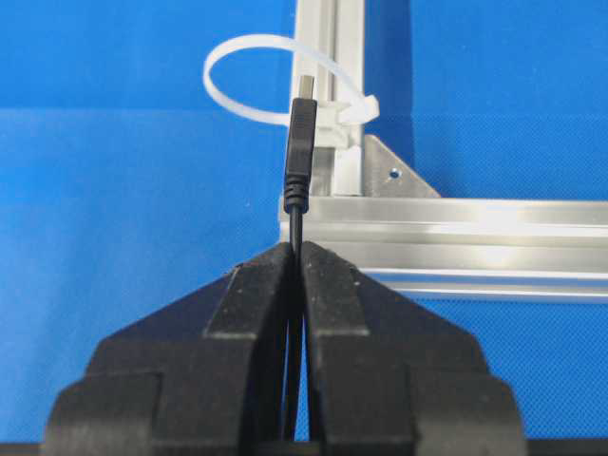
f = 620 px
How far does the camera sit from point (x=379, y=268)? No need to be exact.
about 21cm
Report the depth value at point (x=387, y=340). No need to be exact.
about 8cm
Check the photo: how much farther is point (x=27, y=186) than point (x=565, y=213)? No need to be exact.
about 5cm
